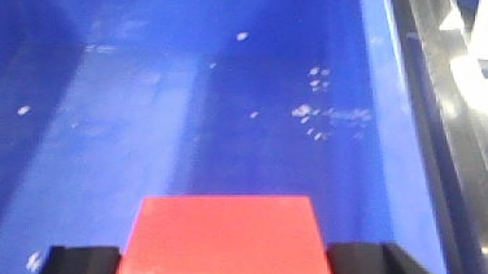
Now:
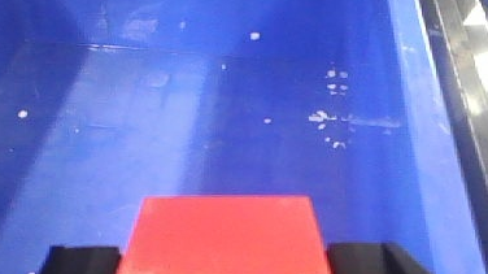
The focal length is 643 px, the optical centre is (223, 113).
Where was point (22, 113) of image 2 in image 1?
[22, 110]
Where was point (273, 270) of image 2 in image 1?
moved
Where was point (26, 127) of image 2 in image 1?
[26, 123]
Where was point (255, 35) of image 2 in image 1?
[242, 35]
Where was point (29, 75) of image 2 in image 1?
[28, 75]
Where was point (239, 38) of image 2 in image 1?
[227, 38]
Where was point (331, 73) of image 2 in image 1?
[314, 71]
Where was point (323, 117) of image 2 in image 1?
[305, 112]
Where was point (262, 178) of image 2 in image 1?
[249, 168]
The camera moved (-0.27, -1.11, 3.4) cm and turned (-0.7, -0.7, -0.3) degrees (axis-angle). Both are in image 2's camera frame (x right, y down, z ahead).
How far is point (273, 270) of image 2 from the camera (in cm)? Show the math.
Match in image 1: it moved, so can't triangulate
Depth ≈ 9.6 cm
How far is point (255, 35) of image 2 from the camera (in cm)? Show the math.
Match in image 1: (242, 35)
Lens distortion: small
Without the rotation = (242, 35) rotated by (0.7, 0.7, 0.3) degrees = (250, 27)
Parallax in y = 27 − 35 = -8 px, too small to triangulate
Depth ≈ 59.7 cm
